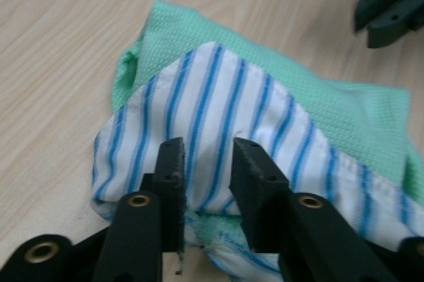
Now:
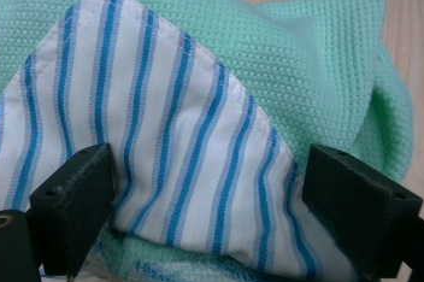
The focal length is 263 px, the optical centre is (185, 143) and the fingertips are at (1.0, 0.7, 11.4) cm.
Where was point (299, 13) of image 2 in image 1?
[352, 88]
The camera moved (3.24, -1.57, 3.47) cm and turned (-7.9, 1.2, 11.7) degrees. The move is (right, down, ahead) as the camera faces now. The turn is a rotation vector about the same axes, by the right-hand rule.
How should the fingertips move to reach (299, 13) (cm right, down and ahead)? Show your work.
Same point in image 1: (352, 88)
Lens distortion: small
With the camera's turn undone = (352, 88) rotated by (7.9, -1.2, -11.7) degrees = (333, 16)
Parallax in x = 333 - 299 = 34 px
Pixels from centre = 333 - 185 = 148 px
Depth = (focal length * move right - pixels from centre * move ahead) / parallax = (263 * 3.24 - 148 * 3.47) / 34 = (852.12 - 513.56) / 34 = 338.56 / 34 = 10.0 cm
Right of the camera = (x - centre x) * depth / focal length = (299 - 185) * 10.0 / 263 = 4.3 cm
Down from the camera = (y - centre y) * depth / focal length = (13 - 143) * 10.0 / 263 = -4.9 cm
Offset = (right, down, depth) - fingertips = (4.3, -4.9, 10.0) - (1.0, 0.7, 11.4) = (3.3, -5.6, -1.4) cm
Between the fingers? no
